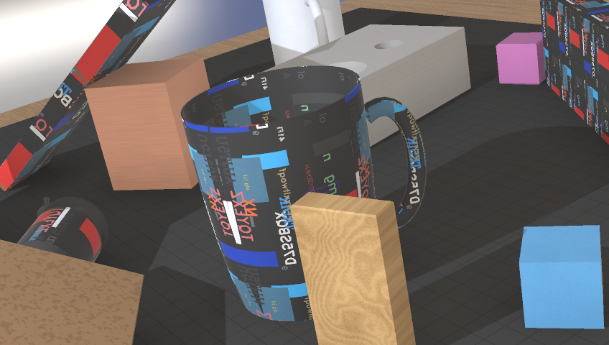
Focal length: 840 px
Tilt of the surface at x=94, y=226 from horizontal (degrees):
72 degrees
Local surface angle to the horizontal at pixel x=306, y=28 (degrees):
90 degrees
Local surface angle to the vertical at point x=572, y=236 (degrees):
90 degrees
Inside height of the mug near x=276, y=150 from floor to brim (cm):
10.5 cm
